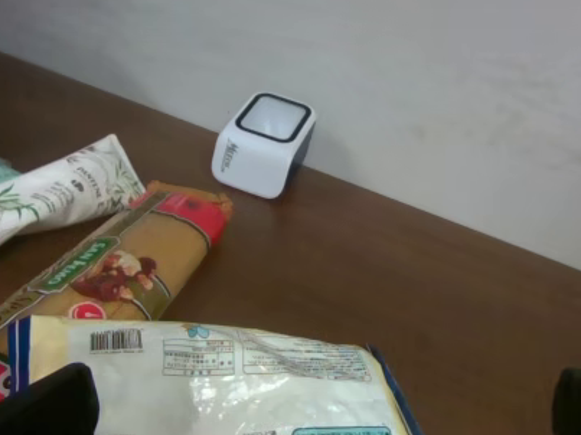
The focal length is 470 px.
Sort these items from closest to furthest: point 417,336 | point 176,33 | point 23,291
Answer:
1. point 23,291
2. point 417,336
3. point 176,33

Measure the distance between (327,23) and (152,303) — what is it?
1.368 ft

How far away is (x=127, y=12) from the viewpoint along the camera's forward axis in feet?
2.243

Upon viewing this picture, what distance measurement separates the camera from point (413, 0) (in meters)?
0.532

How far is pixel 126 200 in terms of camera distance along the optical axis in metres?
0.453

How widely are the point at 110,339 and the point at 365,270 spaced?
275 mm

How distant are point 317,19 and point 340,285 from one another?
1.132ft

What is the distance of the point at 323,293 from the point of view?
42.1 centimetres

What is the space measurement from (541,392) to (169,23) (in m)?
0.632

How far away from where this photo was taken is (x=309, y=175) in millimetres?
646

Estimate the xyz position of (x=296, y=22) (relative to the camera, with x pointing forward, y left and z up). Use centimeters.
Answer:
(59.5, -0.8, 24.8)

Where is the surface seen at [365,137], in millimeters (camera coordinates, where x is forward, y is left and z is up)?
(618, -101, 106)

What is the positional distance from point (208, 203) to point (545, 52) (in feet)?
1.318

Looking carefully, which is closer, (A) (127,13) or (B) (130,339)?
(B) (130,339)

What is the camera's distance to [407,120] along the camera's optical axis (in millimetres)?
588

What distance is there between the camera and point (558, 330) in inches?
17.59

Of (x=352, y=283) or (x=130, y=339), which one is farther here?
(x=352, y=283)

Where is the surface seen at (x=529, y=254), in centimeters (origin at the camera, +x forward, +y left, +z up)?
(58.1, -30.9, -4.7)

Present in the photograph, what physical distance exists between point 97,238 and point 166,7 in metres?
0.423

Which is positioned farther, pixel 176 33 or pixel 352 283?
pixel 176 33

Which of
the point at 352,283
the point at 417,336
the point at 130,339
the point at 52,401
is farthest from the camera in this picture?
the point at 352,283

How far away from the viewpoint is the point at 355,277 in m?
0.455

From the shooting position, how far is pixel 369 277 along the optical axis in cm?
46.0
